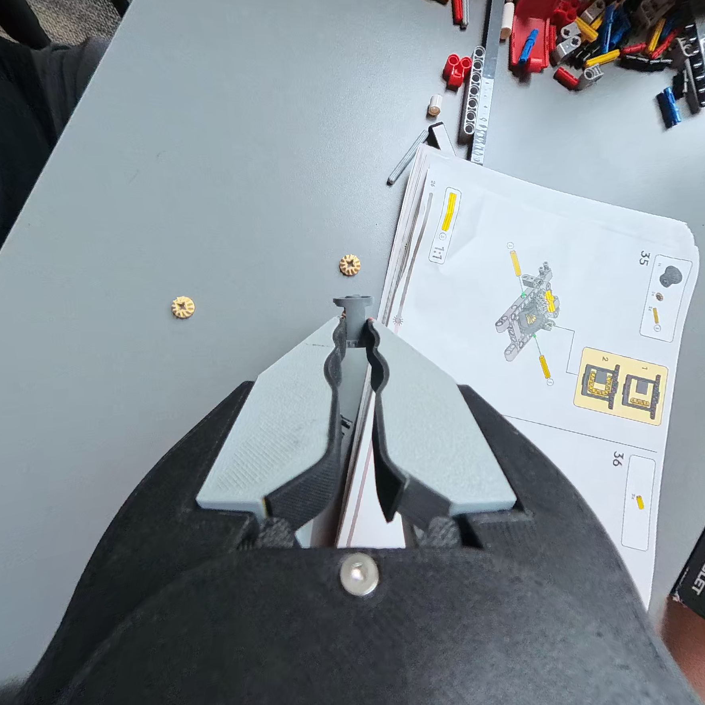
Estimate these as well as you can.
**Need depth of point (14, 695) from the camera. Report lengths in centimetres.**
18.8 cm

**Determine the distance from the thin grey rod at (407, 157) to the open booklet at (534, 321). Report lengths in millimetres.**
131 mm

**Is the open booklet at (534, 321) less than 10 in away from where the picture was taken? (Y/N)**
Y

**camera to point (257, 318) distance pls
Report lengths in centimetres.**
19.9 cm

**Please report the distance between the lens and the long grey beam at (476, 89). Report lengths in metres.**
0.200 m

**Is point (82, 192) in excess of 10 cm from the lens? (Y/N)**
Y

